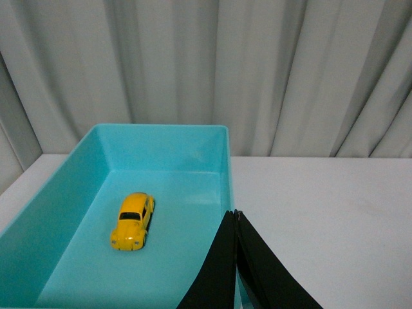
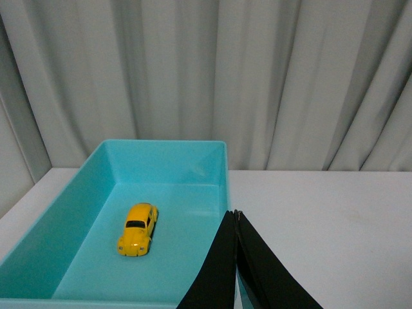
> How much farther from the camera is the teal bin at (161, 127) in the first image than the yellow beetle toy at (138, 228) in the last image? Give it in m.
0.069 m.
